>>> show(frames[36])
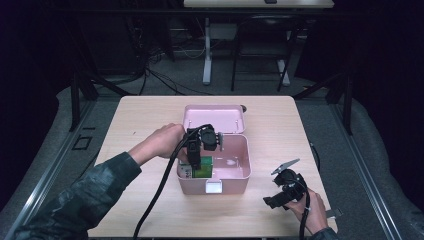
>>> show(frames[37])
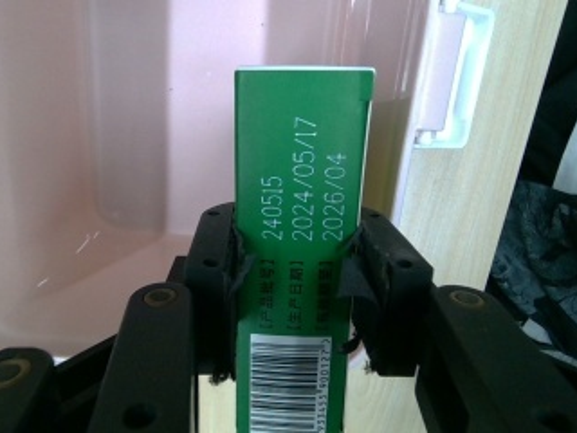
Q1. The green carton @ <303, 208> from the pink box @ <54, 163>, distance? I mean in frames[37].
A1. 18.2 cm

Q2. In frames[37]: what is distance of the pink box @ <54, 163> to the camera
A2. 20.9 cm

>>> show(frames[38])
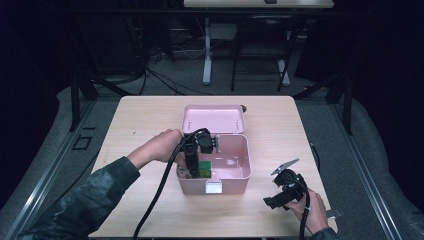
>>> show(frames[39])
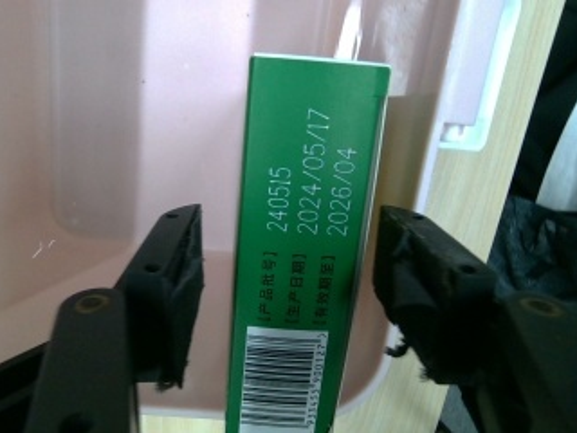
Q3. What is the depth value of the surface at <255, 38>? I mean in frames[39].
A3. 20.5 cm

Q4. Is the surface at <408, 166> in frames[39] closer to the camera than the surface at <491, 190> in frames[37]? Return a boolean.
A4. true

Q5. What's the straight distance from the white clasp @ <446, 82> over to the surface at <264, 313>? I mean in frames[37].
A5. 8.4 cm

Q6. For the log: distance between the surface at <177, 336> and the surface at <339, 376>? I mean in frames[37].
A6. 5.2 cm

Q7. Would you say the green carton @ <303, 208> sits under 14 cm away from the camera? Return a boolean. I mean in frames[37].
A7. true

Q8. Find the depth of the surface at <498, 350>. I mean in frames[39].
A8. 6.7 cm

